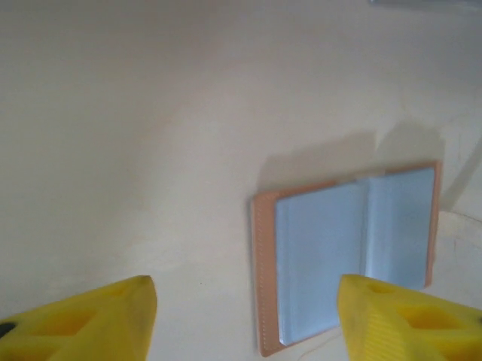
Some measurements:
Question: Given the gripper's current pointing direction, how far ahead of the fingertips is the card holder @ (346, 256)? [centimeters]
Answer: 7.9

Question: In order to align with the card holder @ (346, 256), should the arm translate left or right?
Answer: right

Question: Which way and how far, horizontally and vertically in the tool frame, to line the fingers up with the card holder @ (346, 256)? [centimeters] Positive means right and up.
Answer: (6.5, -5.3)

